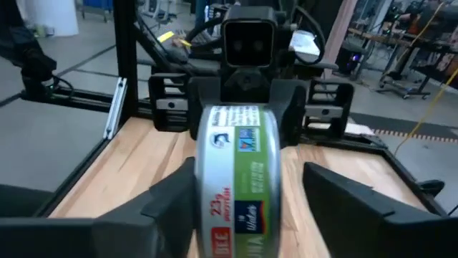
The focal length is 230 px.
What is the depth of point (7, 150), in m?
1.56
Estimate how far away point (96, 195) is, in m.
0.41
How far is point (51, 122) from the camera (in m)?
1.89
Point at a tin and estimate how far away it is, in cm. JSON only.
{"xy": [237, 158], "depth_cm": 9.4}
